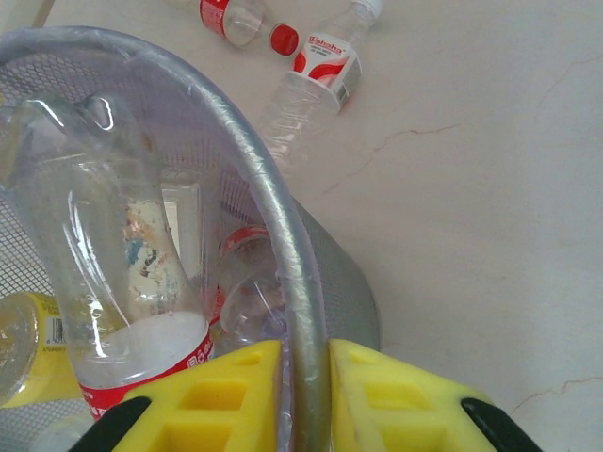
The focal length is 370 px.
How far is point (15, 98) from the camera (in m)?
0.168
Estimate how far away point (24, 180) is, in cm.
17.0
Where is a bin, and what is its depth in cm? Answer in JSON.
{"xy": [70, 61], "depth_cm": 14.5}
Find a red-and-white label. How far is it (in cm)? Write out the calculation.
Location: (327, 60)
Edges: (305, 44), (355, 85)
Apparent size = √((355 - 305)² + (85 - 44)²) = 65 px
True size ≈ 6.5 cm
Distance = focal length · true size / apparent size = 370 · 6.5 / 65 = 37.0 cm
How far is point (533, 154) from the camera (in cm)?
33.4
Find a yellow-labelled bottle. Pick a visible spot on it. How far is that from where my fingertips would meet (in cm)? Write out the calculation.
Where the fingertips would meet: pixel (305, 358), depth ≈ 9.4 cm
Yellow-labelled bottle: pixel (36, 374), depth ≈ 21.4 cm
Ahead = object depth - fingertip depth = 21.4 - 9.4 = 12.0 cm
Right of the fingertips ≈ -15.5 cm
Down from the fingertips ≈ 5.3 cm
Total distance = √(ahead² + right² + down²) = √(12.0² + (-15.5)² + 5.3²) = 20.3 cm
